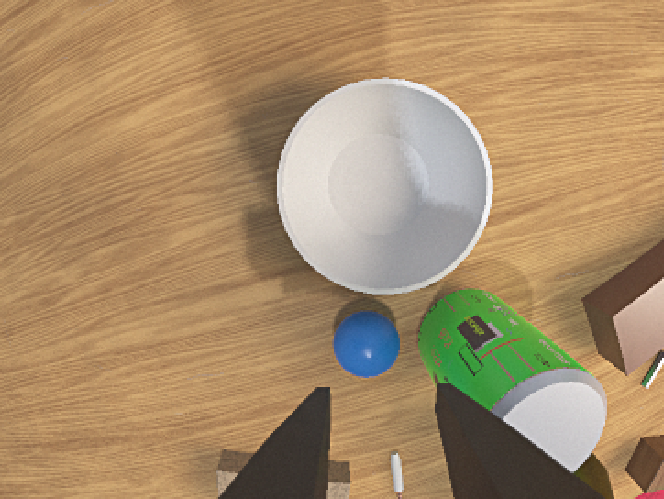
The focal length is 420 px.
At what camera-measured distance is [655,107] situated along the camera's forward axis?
0.235 meters

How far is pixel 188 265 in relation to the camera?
0.253 meters

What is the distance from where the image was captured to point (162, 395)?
27.1 cm

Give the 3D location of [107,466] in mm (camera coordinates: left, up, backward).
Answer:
(191, -177, -285)

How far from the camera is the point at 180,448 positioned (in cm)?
28.0

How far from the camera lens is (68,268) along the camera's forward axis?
0.252 meters

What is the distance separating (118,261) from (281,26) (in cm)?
17.9

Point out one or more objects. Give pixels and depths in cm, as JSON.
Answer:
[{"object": "can", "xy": [514, 373], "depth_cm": 15.2}, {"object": "plug", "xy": [397, 474], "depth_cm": 27.8}, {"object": "cube", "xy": [655, 463], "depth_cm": 26.1}, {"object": "bowl", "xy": [384, 186], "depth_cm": 24.2}, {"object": "ball", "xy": [365, 343], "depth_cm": 22.5}]

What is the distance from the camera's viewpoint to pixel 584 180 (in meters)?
0.246

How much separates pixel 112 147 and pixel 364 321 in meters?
0.189

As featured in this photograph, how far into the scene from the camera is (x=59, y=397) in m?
0.272

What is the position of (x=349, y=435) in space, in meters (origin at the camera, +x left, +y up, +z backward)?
(-0.012, -0.132, -0.279)

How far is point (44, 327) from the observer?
260mm

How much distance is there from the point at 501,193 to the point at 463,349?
0.109 meters
